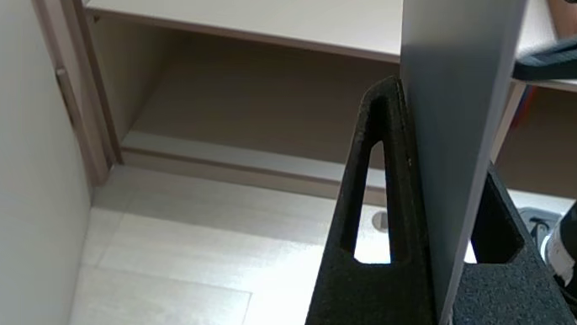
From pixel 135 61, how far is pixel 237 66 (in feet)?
0.86

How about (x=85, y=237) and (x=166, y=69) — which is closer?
(x=85, y=237)

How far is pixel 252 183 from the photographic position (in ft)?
4.11

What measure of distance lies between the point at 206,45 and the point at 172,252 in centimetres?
57.3

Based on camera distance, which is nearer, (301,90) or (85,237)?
(85,237)

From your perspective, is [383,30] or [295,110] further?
[295,110]

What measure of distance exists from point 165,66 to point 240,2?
0.45 meters

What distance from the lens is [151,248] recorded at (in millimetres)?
1138

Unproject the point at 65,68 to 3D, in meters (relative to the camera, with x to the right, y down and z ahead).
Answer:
(-0.379, -0.162, 0.978)

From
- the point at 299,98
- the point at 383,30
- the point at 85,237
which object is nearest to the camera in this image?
the point at 383,30

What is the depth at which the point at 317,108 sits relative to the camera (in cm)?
134.4

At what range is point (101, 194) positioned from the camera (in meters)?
1.21

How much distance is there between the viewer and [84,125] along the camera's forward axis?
107.8 centimetres

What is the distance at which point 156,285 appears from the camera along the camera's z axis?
42.67 inches

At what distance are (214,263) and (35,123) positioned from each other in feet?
1.39

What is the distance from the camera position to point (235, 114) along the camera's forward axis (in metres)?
1.32

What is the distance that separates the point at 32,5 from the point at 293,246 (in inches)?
25.16

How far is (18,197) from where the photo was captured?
0.81 m

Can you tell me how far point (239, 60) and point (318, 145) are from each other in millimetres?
347

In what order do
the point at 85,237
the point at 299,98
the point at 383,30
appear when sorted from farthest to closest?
the point at 299,98 > the point at 85,237 > the point at 383,30

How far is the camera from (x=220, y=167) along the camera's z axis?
1254 millimetres

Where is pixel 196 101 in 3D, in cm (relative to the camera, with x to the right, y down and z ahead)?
(-21.8, -14.8, 134.3)

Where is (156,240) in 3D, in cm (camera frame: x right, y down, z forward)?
(-26.2, 15.5, 115.5)
